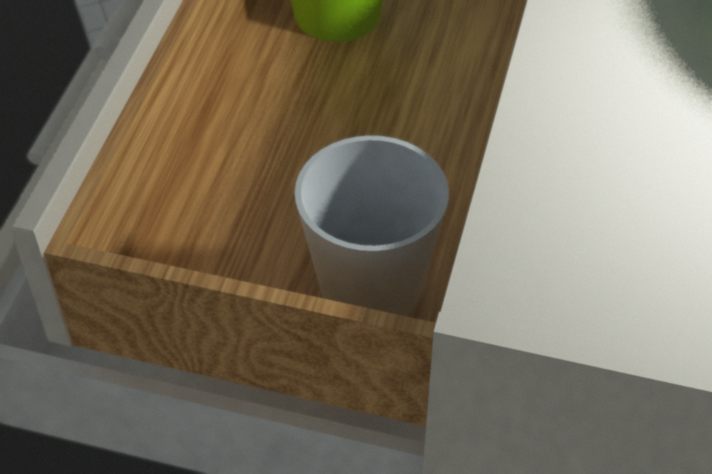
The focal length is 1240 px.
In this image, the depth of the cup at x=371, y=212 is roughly 641 millimetres.
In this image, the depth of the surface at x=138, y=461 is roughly 1755 millimetres.
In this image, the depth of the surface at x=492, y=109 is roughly 731 millimetres.
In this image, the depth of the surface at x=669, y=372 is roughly 493 millimetres.
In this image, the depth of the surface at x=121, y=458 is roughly 1759 millimetres.
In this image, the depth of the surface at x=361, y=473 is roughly 651 millimetres.
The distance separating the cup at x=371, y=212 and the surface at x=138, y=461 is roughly 1205 millimetres.
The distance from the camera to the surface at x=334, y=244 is 569 millimetres.
